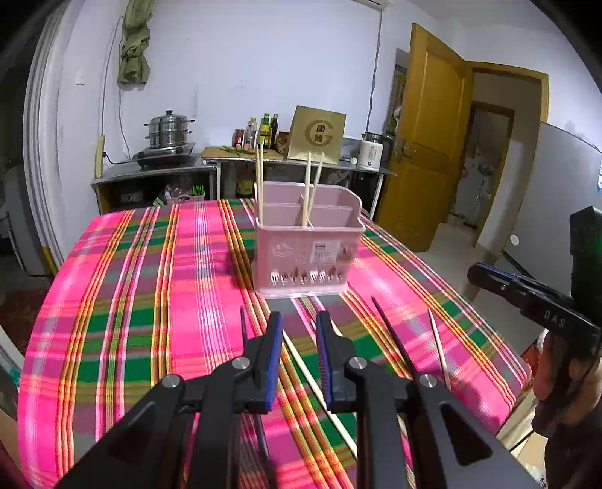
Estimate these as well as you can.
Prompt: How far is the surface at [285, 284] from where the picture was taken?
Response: I'd say 12.9in.

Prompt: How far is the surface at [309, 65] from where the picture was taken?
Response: I'd say 47.8in.

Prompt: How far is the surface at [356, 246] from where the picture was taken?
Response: I'd say 12.5in.

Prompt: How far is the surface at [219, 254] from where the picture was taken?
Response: I'd say 15.8in.

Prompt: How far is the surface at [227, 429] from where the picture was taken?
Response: I'd say 1.9in.

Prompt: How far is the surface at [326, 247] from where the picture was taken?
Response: I'd say 12.0in.

